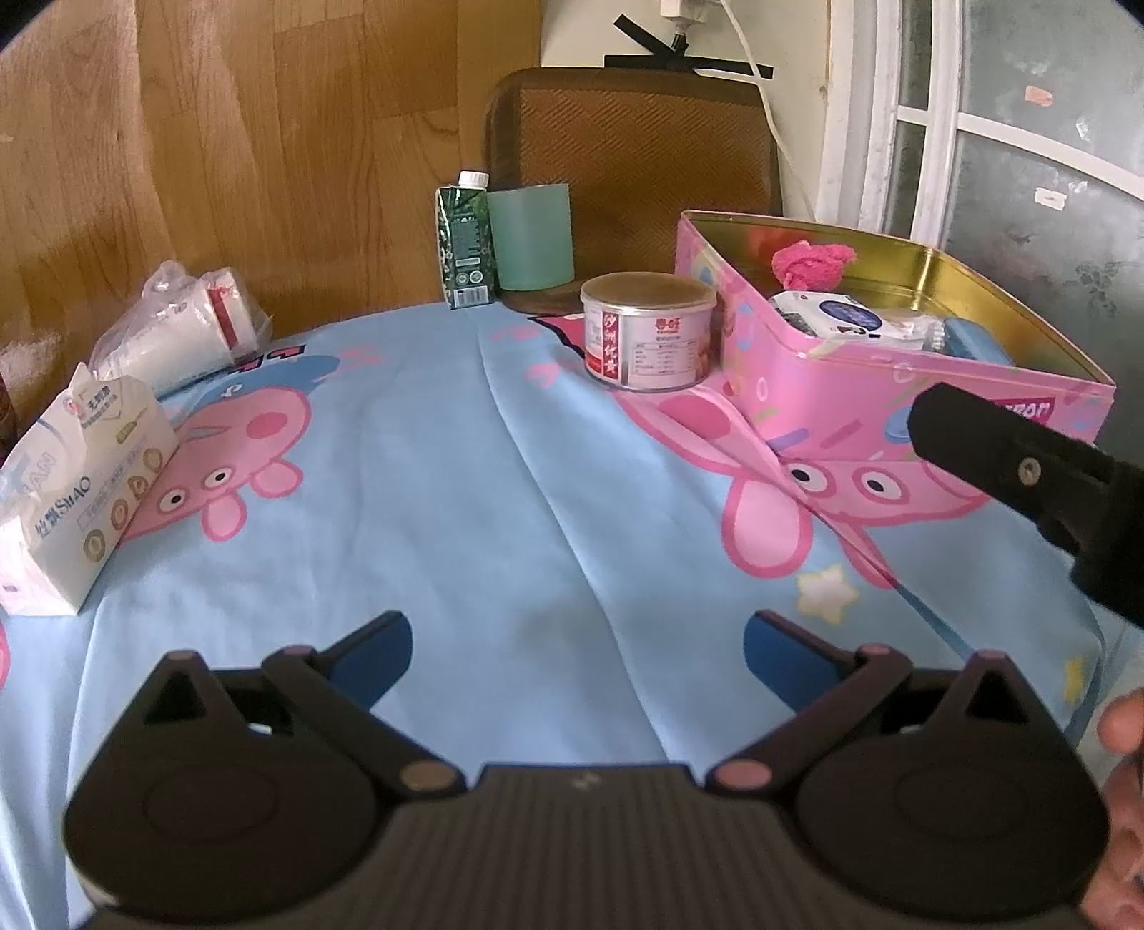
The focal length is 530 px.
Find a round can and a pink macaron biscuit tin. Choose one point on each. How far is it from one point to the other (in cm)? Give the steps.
Round can: at (648, 333), depth: about 28.4 cm
Pink macaron biscuit tin: at (844, 401), depth: about 23.5 cm
Gap in the image plane: about 10.1 cm
Depth gap = 28.4 - 23.5 = 4.9 cm
Total distance = sqrt(gap in the image plane^2 + depth gap^2) = sqrt(10.1^2 + 4.9^2) = 11.2 cm
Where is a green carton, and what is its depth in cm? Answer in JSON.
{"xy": [465, 247], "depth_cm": 43.1}
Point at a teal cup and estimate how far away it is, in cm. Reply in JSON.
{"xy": [533, 237], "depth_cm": 43.9}
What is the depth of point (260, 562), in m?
0.20
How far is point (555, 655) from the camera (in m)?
0.17
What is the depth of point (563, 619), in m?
0.18
